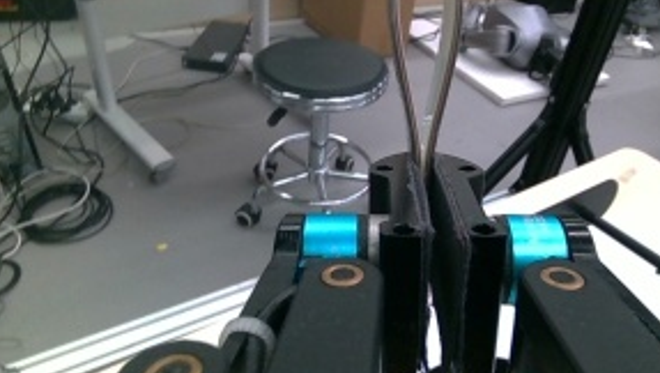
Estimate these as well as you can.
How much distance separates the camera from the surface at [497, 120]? approx. 1.90 m
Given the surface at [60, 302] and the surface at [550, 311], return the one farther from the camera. the surface at [60, 302]
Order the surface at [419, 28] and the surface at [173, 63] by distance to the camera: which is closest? the surface at [173, 63]
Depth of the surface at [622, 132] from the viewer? approx. 1.90 m
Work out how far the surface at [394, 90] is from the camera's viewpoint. approx. 2.04 m
